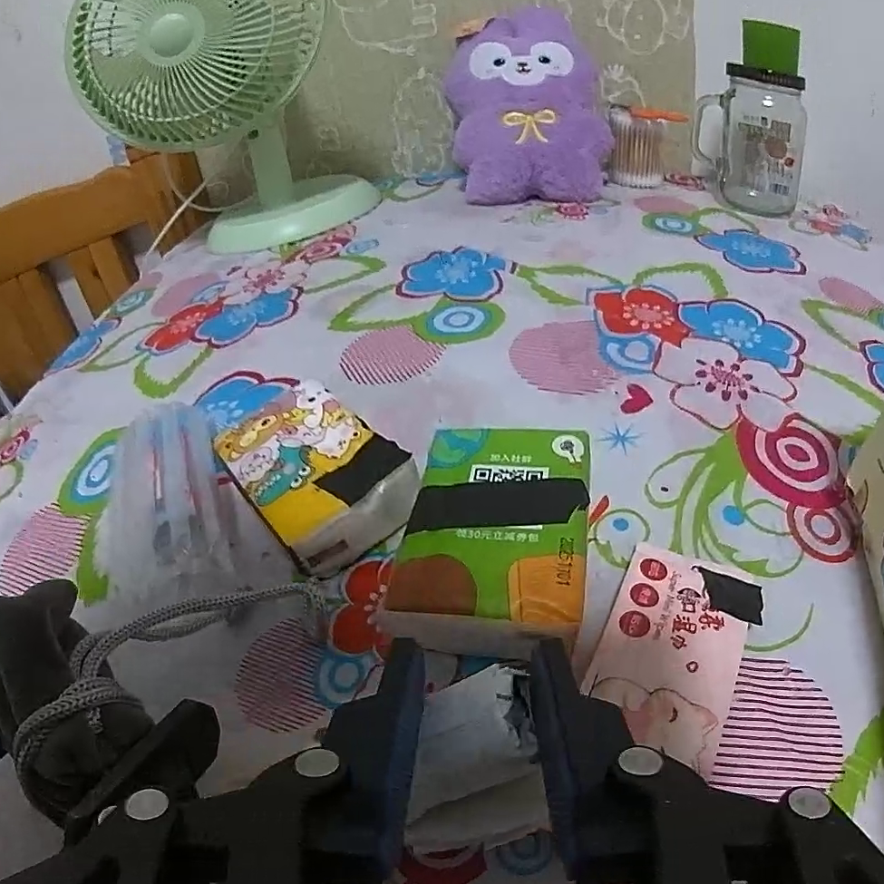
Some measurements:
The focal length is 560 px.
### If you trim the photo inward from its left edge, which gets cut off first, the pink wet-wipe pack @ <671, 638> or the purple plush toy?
the purple plush toy

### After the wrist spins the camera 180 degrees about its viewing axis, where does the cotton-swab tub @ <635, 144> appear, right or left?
left

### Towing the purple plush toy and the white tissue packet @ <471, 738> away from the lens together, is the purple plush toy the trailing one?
no

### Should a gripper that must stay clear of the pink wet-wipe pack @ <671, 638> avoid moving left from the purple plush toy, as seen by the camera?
no

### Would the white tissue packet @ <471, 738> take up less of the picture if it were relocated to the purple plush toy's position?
yes

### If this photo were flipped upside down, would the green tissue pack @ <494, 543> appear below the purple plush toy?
no

